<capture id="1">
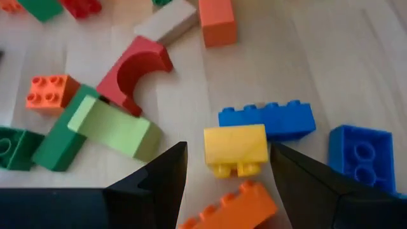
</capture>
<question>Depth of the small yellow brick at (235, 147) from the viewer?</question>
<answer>106mm.</answer>
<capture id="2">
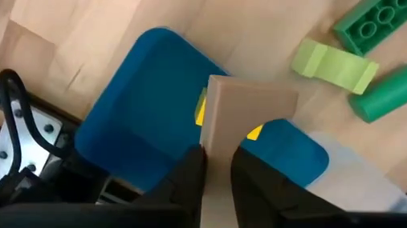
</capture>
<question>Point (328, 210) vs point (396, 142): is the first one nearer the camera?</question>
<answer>Yes.</answer>
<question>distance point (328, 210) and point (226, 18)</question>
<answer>205mm.</answer>
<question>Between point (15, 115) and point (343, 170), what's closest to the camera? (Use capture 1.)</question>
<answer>Point (343, 170).</answer>
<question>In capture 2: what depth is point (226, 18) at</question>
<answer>234mm.</answer>
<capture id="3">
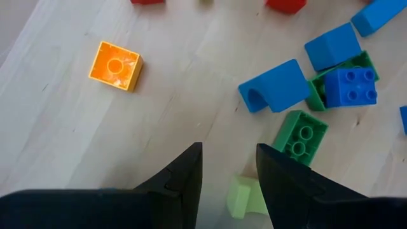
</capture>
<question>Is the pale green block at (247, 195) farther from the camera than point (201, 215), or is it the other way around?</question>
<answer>Point (201, 215).</answer>
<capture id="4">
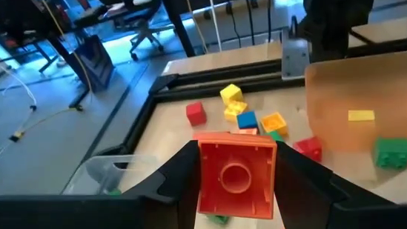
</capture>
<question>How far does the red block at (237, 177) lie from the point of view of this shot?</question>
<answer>99mm.</answer>
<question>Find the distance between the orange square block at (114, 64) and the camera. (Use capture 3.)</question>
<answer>169mm.</answer>
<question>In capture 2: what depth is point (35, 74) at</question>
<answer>243mm.</answer>
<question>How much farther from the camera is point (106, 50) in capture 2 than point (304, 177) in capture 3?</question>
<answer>171mm.</answer>
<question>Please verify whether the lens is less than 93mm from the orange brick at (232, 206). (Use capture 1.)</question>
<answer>No.</answer>
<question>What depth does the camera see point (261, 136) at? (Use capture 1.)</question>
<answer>106mm.</answer>
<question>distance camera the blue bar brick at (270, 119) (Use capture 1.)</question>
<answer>142mm.</answer>
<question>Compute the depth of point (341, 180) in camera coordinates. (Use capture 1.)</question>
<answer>65mm.</answer>
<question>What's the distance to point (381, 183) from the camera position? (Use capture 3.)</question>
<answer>224mm.</answer>
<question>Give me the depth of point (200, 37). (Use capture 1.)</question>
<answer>208mm.</answer>
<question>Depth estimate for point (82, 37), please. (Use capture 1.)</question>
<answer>221mm.</answer>
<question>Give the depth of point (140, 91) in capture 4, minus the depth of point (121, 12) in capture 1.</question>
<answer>2249mm.</answer>
